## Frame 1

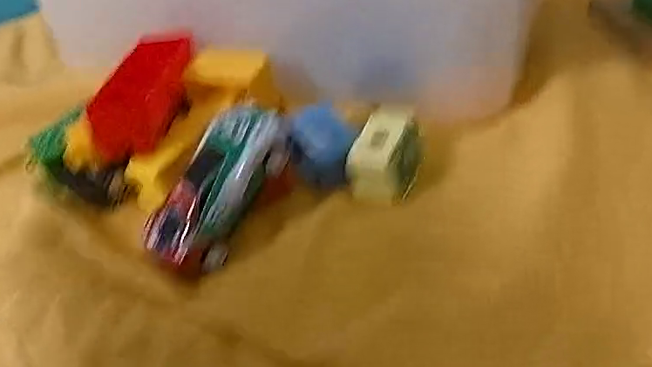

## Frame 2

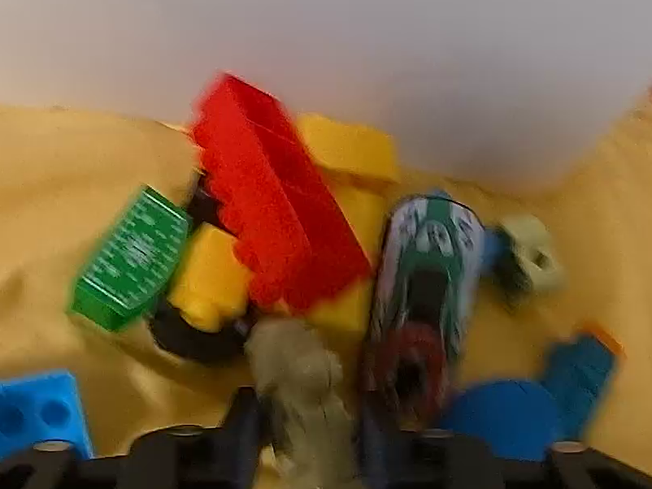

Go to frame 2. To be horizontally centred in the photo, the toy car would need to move left.
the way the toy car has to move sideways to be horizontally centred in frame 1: right.
